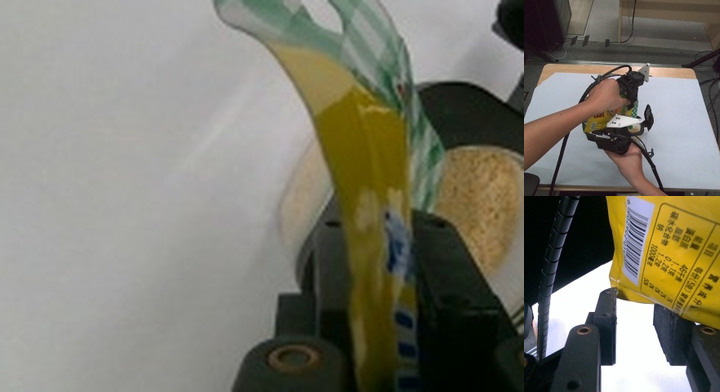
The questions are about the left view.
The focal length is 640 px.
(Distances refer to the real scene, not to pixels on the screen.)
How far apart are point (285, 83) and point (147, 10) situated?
5.2 cm

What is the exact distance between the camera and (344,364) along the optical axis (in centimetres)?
7.5

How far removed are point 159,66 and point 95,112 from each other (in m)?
0.03

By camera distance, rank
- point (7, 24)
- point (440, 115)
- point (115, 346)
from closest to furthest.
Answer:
point (440, 115) < point (7, 24) < point (115, 346)

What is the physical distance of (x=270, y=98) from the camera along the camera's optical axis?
0.23 m

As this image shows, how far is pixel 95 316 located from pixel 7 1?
0.374 ft

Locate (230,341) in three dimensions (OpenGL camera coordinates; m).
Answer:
(-0.012, -0.058, -0.251)

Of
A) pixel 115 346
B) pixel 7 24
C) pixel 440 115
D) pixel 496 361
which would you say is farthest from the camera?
pixel 115 346

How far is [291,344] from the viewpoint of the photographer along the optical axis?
0.261 ft

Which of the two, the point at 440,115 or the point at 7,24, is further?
the point at 7,24

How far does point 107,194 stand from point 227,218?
0.144ft

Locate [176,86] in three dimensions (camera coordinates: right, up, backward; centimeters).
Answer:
(-2.9, 3.8, -23.0)

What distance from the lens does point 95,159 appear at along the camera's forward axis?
9.19 inches

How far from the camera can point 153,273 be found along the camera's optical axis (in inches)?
9.57

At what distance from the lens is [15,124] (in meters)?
0.23

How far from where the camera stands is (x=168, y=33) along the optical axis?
0.23 metres

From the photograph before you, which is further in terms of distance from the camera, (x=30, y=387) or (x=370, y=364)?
(x=30, y=387)

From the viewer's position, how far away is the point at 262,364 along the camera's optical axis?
0.07 m

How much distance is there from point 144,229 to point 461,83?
132mm

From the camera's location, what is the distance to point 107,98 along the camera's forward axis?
229 millimetres

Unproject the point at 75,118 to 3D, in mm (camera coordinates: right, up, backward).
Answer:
(-64, 26, -230)

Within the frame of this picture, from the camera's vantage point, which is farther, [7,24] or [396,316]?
[7,24]

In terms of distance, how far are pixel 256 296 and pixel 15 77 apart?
0.12 metres
